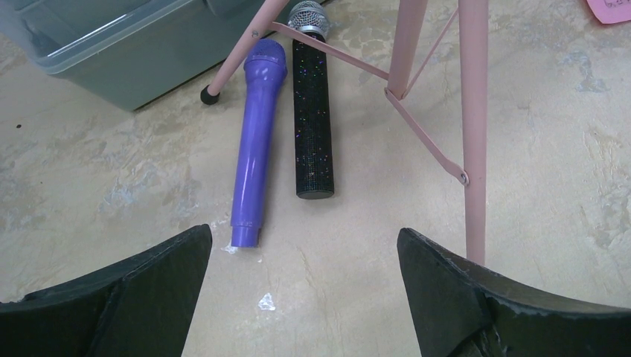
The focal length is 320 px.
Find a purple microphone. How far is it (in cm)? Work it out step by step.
Location: (266, 65)
Edges: (250, 247), (268, 38)
Apparent size = √((268 - 250)² + (247 - 38)²) = 210 px
Physical size ≈ 23.2 cm
Distance from the camera = focal length · physical size / apparent size = 320 · 23.2 / 210 = 35.4 cm
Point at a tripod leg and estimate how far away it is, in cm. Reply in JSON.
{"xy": [474, 204], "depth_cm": 21.8}
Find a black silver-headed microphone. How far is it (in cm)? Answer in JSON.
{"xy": [307, 15], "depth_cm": 36.2}
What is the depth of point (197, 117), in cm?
39.3
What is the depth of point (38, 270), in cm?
35.7
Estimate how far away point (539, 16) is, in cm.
38.2
